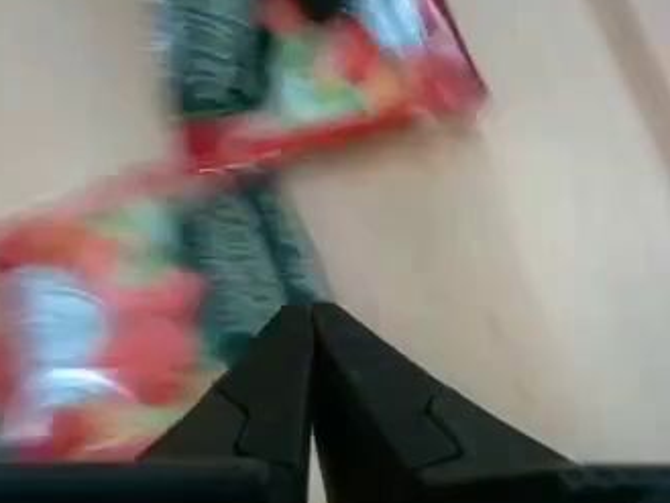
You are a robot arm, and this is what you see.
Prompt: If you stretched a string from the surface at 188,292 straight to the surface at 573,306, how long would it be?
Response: approx. 8.9 centimetres

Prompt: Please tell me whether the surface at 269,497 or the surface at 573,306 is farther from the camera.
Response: the surface at 573,306

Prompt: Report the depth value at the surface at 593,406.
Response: approx. 15.0 centimetres

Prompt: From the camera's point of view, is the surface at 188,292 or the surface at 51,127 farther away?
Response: the surface at 51,127

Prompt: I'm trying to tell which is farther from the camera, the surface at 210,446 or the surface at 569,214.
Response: the surface at 569,214

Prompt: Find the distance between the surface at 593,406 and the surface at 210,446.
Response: approx. 11.2 centimetres

